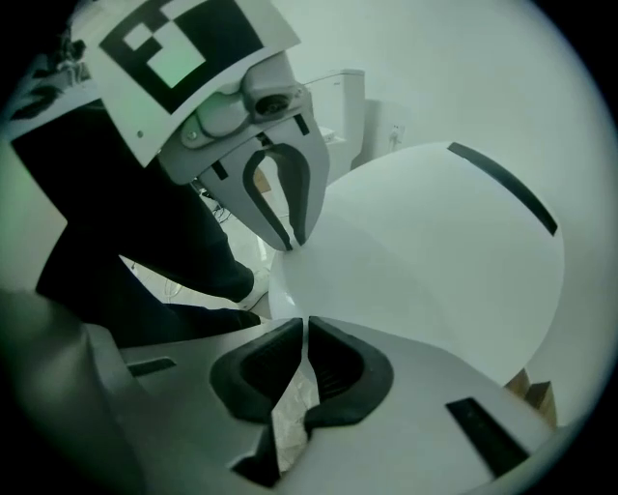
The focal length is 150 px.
Tell me how far into the scene the point at (418, 126) sits, measured from the camera. [centimeters] Reply in plain English.
The distance between the lens and the point at (418, 126) is 40.6 centimetres.

How long would a straight line from the point at (379, 153) to the point at (233, 204) be, in centimeters? Reply in plain English.
The real-world distance between the point at (379, 153) and the point at (233, 204) is approximately 86.9 centimetres.

What's the depth of the point at (233, 204) in this frame, in centimeters? Reply in plain English.
Seen from the camera, the point at (233, 204) lies at a depth of 9.9 centimetres.

How far back from the lens is the point at (370, 116), in centimeters? Reply in plain English.
Relative to the camera, the point at (370, 116) sits at a depth of 58.9 centimetres.

checking depth order, the point at (379, 153) or the point at (427, 136) nearer the camera? Reply in plain English.
Of the point at (379, 153) and the point at (427, 136), the camera is closer to the point at (427, 136).

Report the point-to-point distance between the point at (427, 136) and the point at (232, 193). [centimeters] Reply in plain English.
The distance from the point at (427, 136) to the point at (232, 193) is 72.2 centimetres.

Out of the point at (362, 135) and the point at (232, 193), which one is the farther away? Reply in plain English.
Checking the point at (362, 135) against the point at (232, 193), the farther from the camera turns out to be the point at (362, 135).

